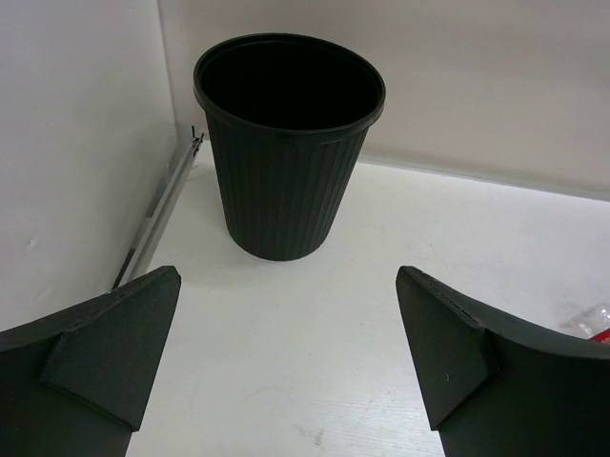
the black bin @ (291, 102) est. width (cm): 20.5
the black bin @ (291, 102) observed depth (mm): 587
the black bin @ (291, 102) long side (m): 0.317
